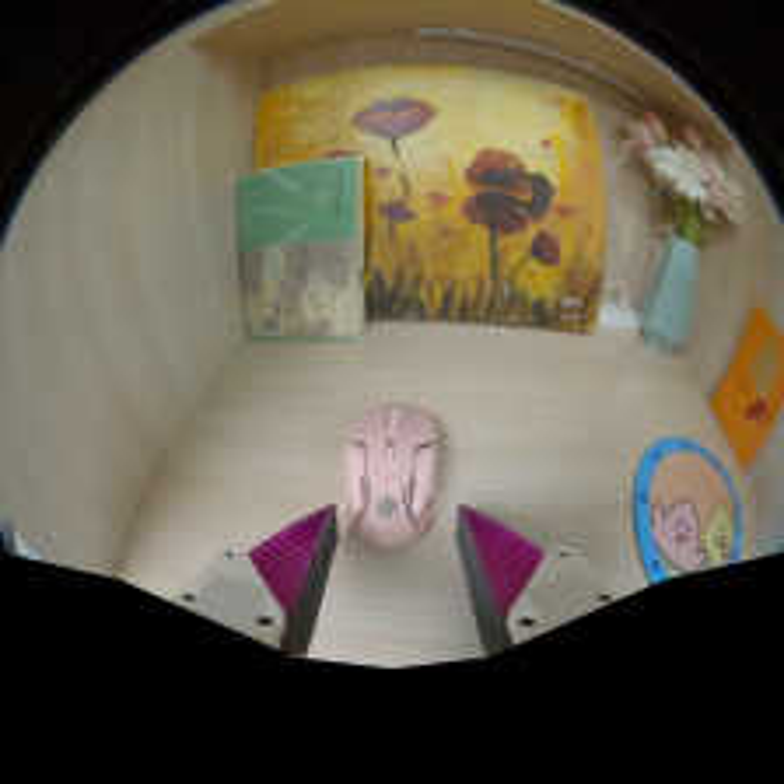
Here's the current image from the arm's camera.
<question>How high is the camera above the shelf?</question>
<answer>20.1 cm</answer>
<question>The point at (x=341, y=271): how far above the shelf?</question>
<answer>8.9 cm</answer>
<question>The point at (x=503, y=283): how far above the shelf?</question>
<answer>6.5 cm</answer>
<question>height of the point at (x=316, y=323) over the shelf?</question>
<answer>2.5 cm</answer>
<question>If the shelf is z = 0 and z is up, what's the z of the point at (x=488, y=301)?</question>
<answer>3.9 cm</answer>
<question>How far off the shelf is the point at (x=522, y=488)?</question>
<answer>0.0 cm</answer>
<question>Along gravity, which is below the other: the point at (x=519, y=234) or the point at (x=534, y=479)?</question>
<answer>The point at (x=534, y=479)</answer>
